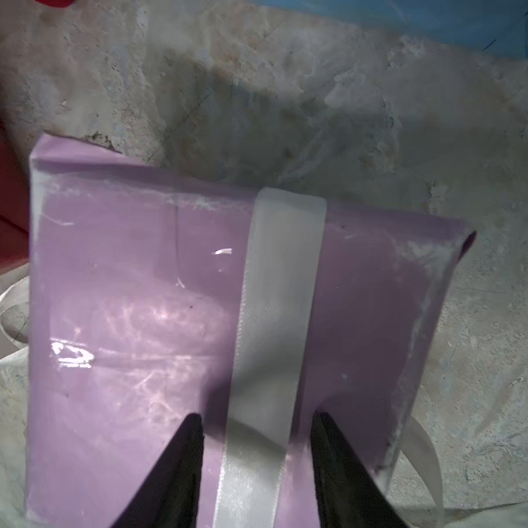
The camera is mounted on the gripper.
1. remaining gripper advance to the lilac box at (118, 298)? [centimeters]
1.8 centimeters
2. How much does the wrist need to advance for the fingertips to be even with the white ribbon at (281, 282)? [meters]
0.014 meters
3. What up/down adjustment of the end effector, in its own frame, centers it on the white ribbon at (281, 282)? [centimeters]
Up by 4.3 centimeters
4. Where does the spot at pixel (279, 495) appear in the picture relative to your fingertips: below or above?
Below
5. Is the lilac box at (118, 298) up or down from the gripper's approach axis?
Up
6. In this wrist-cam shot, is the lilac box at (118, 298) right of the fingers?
No
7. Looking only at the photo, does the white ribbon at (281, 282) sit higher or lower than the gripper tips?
Higher
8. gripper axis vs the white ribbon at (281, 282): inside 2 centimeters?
No
